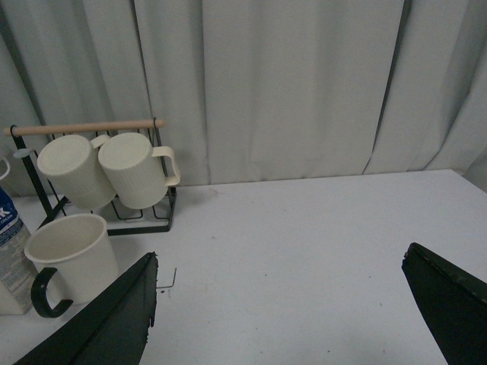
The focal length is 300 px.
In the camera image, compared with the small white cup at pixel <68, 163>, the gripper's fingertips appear lower.
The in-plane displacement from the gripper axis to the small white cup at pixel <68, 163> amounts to 10 inches left and 4 inches down.
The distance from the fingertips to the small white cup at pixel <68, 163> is 16 inches.
